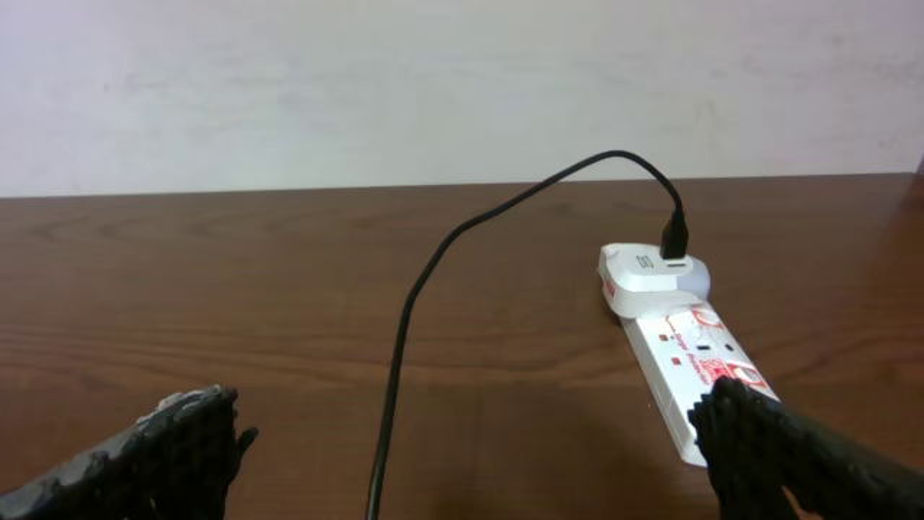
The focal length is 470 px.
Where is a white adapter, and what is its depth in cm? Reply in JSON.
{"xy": [687, 351], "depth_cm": 30.3}
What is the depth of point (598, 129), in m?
0.589
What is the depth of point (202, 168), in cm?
62.4
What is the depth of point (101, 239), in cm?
54.8
